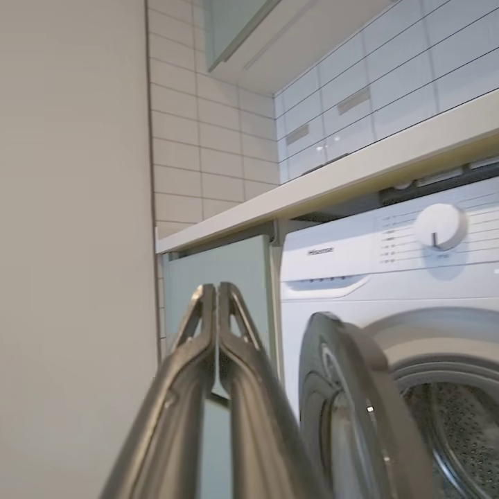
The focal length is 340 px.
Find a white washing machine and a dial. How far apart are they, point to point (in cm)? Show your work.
White washing machine: pixel (485, 285), depth ≈ 33.9 cm
Dial: pixel (441, 220), depth ≈ 39.6 cm
Gap in the image plane ≈ 7.2 cm
Depth gap = 39.6 - 33.9 = 5.7 cm
Straight-line distance = √(gap in the image plane² + depth gap²) = √(7.2² + 5.7²) = 9.2 cm
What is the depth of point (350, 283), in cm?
49.7
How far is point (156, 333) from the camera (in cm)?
113.9
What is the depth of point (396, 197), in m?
0.52
